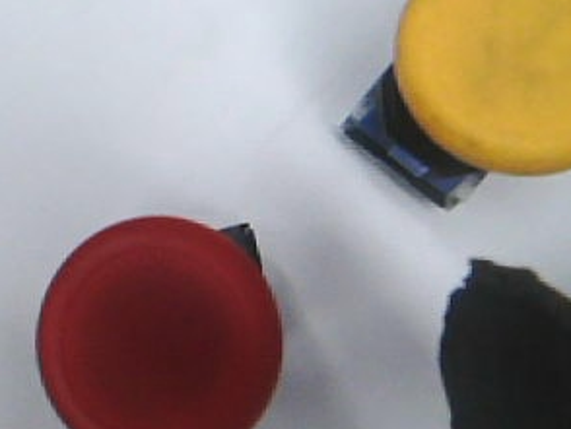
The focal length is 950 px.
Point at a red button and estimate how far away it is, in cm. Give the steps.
Position in the image: (158, 319)
Opposite edges: (37, 343), (280, 343)
Span in the image = 280 − 37 = 243 px
Physical span ≈ 3.7 cm
Distance from the camera = focal length × physical span ÷ span in the image = 950 × 3.7 ÷ 243 = 14.5 cm
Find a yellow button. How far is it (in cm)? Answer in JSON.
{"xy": [525, 37], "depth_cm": 14.6}
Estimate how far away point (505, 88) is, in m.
0.145
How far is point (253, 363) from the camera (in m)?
0.143
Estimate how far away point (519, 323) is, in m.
0.099
